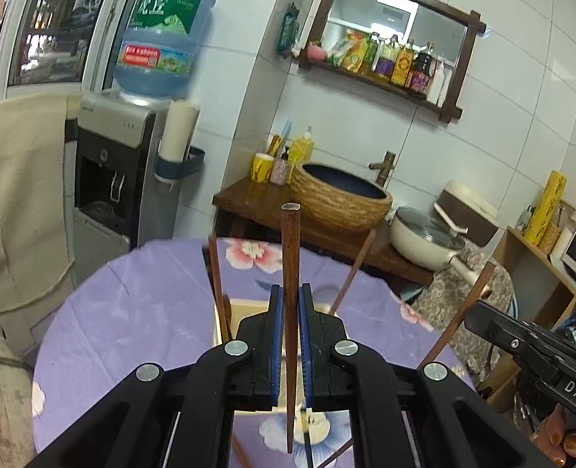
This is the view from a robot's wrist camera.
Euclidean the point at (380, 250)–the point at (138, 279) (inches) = 29.1
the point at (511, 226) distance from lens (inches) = 45.4
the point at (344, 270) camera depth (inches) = 29.1
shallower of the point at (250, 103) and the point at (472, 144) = point at (250, 103)
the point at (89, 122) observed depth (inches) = 27.2
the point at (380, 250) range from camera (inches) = 36.5
